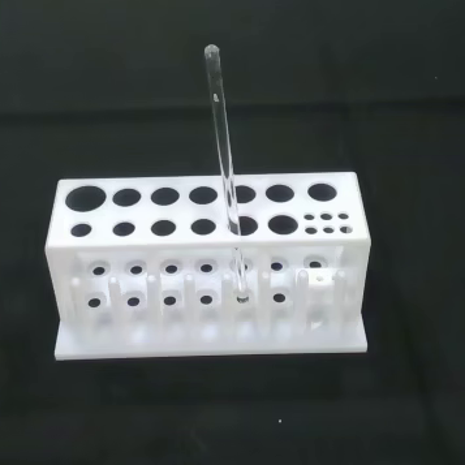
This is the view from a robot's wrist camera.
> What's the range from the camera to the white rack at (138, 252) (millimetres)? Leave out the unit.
559
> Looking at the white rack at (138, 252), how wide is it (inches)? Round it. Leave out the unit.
5
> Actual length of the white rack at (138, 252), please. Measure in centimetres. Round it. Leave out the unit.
23
